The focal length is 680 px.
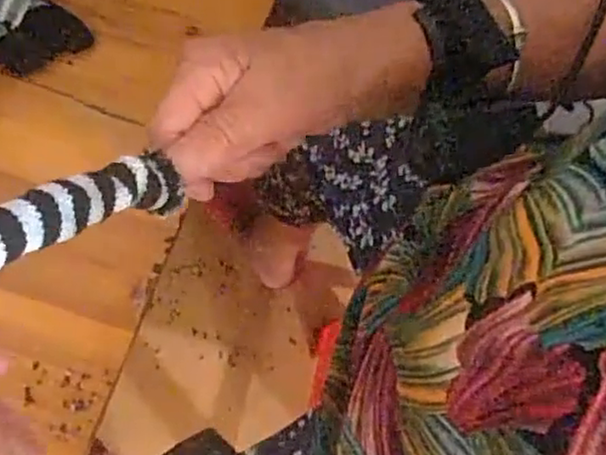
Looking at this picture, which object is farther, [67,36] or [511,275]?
[67,36]

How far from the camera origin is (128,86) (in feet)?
1.948

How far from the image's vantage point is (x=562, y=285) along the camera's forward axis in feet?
0.912

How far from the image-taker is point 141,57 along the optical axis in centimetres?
60.8

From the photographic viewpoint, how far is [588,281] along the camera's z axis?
0.882ft

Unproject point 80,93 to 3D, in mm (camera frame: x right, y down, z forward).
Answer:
(-203, -121, 591)

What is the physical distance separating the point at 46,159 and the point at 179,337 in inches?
18.57

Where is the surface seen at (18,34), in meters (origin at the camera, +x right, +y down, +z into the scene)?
(-0.259, -0.175, 0.581)

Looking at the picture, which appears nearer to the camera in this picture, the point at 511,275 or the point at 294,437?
the point at 511,275

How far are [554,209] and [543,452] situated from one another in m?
0.107

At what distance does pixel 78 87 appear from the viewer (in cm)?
59.3

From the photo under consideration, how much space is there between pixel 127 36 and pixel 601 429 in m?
0.526

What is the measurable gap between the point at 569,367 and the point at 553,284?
0.039m

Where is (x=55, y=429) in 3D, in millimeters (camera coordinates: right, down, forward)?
(-182, 147, 491)

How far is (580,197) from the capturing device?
0.300 m

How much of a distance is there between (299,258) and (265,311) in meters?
0.113

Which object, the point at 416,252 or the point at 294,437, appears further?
the point at 294,437

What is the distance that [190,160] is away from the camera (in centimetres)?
29.6

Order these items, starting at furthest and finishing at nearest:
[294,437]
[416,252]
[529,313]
1. [294,437]
2. [416,252]
3. [529,313]

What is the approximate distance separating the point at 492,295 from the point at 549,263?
2.9 centimetres

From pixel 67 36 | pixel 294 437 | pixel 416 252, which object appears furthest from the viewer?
pixel 67 36

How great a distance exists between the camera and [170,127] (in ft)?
0.978

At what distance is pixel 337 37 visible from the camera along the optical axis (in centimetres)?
31.3
